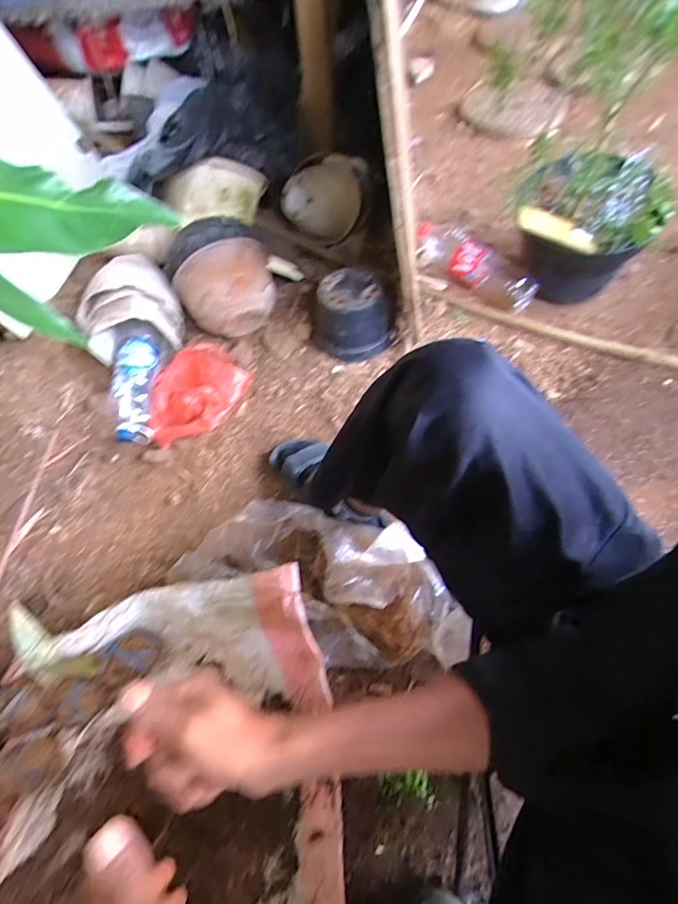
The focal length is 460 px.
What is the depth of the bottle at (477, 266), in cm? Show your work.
Endpoints: (416, 230), (535, 295)
Actual span ≈ 30.9 cm
Span in pixels = √((535 - 416)² + (295 - 230)²) = 136 px
Depth = focal length × actual span / span in pixels = 460 × 30.9 / 136 = 104.5 cm
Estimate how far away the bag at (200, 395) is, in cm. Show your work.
Endpoints: (229, 354), (152, 441)
Actual span ≈ 24.0 cm
Span in pixels = √((229 - 152)² + (441 - 354)²) = 116 px
Depth = focal length × actual span / span in pixels = 460 × 24.0 / 116 = 95.2 cm
